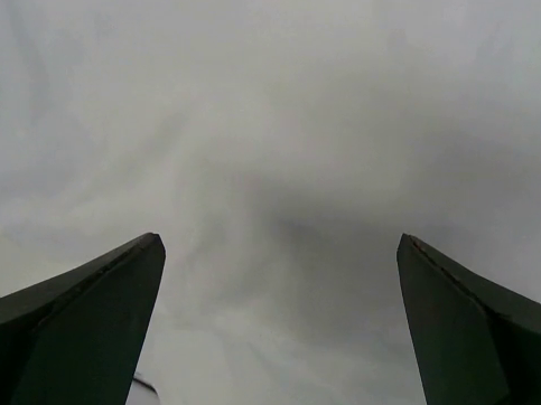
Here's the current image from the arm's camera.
Looking through the camera, the spot at (250, 99) is about 230mm away.
The camera depth at the spot at (324, 192) is 234mm.
In camera coordinates, the spot at (240, 342) has a depth of 288mm.
Of the spot at (0, 352) and the spot at (206, 226), the lower depth value goes to the spot at (0, 352).
The spot at (409, 95) lies at roughly 203mm from the camera.
